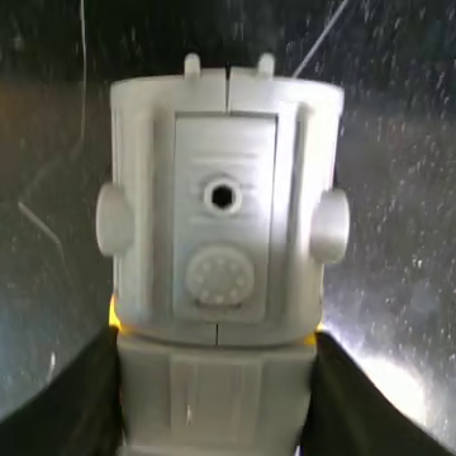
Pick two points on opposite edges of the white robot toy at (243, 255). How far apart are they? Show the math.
Actual span ≈ 4.7 cm
Endpoints: (104, 255), (343, 255)
Span in the image = 343 - 104 = 239 px
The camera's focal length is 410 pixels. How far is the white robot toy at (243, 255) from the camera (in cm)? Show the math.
Distance from the camera = focal length · actual span / span in the image = 410 · 4.7 / 239 = 8.1 cm
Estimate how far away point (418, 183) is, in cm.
14.7
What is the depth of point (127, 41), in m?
0.147
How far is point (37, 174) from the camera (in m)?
0.149
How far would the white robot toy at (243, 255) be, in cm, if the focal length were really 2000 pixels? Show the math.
Distance from the camera = focal length · actual span / span in the image = 2000 · 4.7 / 239 = 39.3 cm
